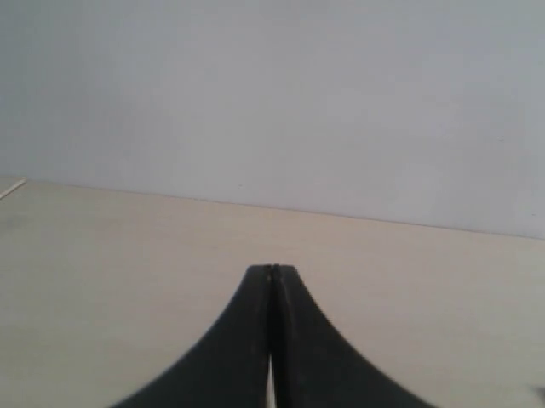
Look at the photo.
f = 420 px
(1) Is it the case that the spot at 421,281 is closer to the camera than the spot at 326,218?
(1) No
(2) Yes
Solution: (2)
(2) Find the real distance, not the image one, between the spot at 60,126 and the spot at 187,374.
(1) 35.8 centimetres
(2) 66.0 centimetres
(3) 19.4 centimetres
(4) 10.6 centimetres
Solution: (2)
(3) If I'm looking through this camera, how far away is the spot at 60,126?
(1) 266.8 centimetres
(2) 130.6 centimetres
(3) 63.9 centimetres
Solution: (3)
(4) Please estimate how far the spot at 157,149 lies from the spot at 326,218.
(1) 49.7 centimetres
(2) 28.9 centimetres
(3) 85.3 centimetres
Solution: (2)
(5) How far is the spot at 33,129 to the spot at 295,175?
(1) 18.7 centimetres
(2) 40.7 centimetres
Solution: (2)
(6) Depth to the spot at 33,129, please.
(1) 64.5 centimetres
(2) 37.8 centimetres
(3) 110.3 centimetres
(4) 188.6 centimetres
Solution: (1)
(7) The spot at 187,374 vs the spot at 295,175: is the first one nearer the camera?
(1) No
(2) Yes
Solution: (2)
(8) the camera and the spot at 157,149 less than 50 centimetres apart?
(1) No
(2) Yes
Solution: (1)
